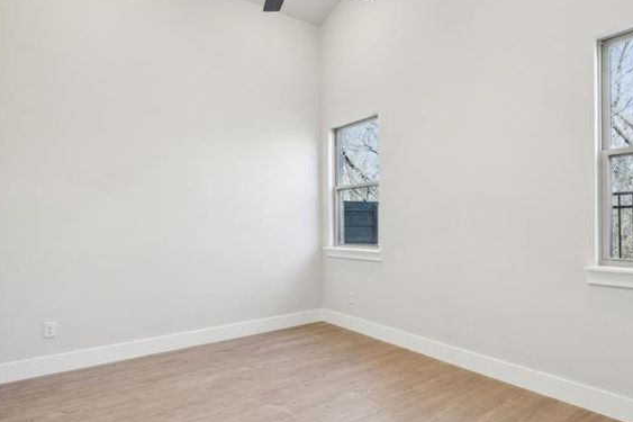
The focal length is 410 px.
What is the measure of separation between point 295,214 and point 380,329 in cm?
159

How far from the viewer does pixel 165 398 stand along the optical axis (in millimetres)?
2800

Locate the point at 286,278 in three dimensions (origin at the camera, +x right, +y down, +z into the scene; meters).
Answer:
(-0.33, 0.76, 4.58)

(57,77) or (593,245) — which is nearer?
(593,245)

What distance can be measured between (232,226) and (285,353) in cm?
139

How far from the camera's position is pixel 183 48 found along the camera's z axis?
4.01m

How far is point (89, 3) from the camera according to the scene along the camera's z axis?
11.8ft

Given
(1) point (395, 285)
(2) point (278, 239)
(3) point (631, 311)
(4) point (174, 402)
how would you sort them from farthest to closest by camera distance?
(2) point (278, 239) > (1) point (395, 285) > (4) point (174, 402) > (3) point (631, 311)

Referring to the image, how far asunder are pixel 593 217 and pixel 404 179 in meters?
1.63

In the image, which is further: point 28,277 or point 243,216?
point 243,216

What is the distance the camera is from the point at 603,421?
2.27 meters

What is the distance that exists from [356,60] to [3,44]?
9.95 ft

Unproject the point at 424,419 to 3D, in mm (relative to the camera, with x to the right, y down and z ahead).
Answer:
(654, 1253, 2397)

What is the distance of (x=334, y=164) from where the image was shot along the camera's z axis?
482cm

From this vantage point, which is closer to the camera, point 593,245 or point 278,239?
point 593,245

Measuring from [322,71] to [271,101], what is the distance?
2.65 ft

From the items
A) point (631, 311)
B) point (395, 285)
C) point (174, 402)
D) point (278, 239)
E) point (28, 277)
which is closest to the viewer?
point (631, 311)

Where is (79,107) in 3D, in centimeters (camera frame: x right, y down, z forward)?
(-194, -85, 349)

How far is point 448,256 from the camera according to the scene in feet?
11.0

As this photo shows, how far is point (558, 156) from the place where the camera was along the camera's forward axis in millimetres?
2609

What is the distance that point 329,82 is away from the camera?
4.77m

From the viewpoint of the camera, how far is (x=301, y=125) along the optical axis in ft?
15.7

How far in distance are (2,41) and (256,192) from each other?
2358 millimetres
